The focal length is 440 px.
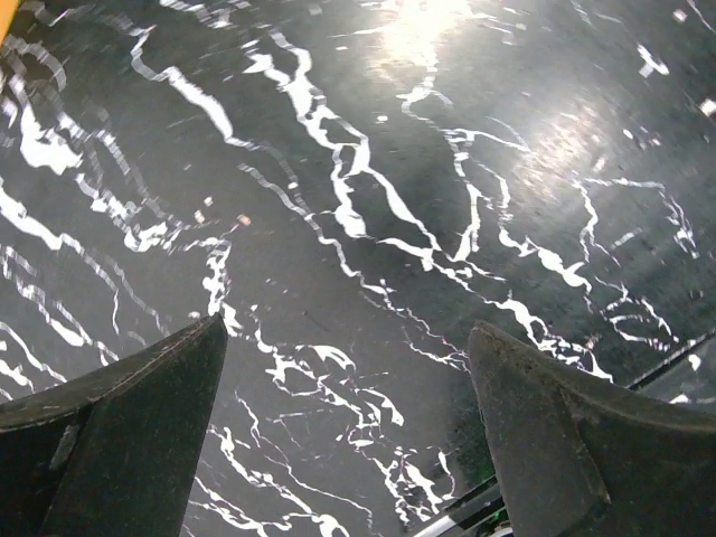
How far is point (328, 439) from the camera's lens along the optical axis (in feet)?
0.993

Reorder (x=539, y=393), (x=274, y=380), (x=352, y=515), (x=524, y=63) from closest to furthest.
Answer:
(x=539, y=393) → (x=524, y=63) → (x=274, y=380) → (x=352, y=515)

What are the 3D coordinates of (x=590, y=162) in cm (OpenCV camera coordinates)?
(11.9, -5.4, 21.5)

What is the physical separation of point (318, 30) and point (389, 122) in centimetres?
5.7

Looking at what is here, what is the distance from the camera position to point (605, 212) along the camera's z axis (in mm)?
221

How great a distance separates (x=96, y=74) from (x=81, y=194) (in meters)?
0.073

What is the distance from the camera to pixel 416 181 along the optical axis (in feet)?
0.763

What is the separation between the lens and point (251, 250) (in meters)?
0.263

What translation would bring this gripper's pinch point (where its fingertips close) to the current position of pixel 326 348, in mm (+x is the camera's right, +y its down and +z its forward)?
(-13, 30, 128)

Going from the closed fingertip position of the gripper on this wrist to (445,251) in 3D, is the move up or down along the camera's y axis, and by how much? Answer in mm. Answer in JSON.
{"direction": "up", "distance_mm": 30}

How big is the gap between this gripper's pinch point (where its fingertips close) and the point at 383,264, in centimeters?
10.7

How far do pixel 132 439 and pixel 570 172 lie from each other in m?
0.218

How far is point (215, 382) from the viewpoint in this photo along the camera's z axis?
0.144 m

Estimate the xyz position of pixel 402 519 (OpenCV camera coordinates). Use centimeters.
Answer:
(3.8, 18.1, 31.7)

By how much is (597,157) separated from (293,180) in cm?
15.6

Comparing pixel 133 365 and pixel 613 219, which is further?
pixel 613 219

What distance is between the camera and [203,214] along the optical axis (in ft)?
0.855

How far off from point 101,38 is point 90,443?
0.794ft

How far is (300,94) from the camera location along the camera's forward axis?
0.228 metres

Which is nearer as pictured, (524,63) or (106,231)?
(524,63)

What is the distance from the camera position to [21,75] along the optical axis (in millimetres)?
251

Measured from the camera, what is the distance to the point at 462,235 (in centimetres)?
23.8

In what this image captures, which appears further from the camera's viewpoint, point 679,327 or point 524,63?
point 679,327

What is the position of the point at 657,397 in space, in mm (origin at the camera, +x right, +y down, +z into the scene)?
(178, 73, 252)

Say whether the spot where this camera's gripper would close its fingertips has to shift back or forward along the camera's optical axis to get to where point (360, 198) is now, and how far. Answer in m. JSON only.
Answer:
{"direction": "forward", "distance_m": 0.092}

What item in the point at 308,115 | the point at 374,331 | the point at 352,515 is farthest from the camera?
the point at 352,515

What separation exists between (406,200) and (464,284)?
0.058 m
